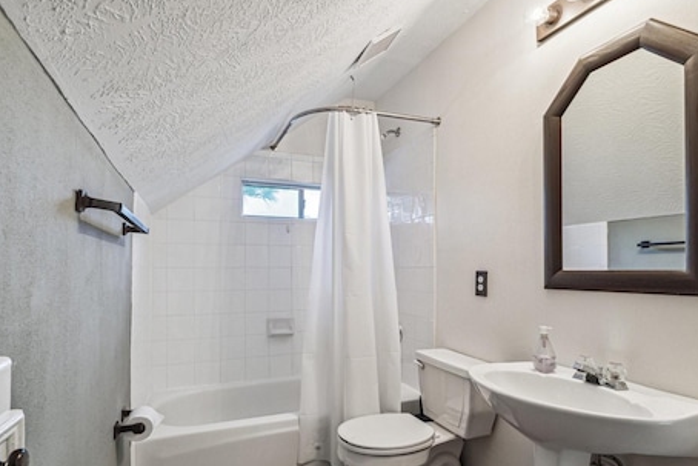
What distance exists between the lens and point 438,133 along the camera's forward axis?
7.42 feet

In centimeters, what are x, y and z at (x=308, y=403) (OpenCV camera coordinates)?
(-22, 90, 186)

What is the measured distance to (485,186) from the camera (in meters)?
1.91

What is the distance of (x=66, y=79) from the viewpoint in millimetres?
655

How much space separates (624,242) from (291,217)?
207cm

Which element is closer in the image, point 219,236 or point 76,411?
point 76,411

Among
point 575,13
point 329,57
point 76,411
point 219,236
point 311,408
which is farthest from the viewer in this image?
point 219,236

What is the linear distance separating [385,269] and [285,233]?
1.07 m

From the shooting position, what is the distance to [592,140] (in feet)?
4.85

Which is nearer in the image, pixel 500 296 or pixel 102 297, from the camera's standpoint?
pixel 102 297

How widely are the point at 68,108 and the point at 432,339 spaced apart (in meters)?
1.99

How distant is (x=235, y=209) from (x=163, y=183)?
3.17 ft

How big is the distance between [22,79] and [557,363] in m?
1.75

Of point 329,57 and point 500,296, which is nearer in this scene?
point 329,57

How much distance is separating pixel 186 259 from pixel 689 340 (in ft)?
8.25

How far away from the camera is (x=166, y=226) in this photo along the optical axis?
96.5 inches

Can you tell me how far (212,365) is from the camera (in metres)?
2.48

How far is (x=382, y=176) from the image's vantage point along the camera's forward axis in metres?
2.07

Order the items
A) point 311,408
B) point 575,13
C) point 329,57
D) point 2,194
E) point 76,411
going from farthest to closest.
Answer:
1. point 311,408
2. point 575,13
3. point 329,57
4. point 76,411
5. point 2,194

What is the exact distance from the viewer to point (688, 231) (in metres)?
1.14

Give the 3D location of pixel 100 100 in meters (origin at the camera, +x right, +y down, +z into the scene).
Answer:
(-0.51, -0.27, 0.76)

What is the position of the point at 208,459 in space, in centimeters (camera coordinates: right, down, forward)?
(-68, 109, 165)

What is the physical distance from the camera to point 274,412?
2542 millimetres
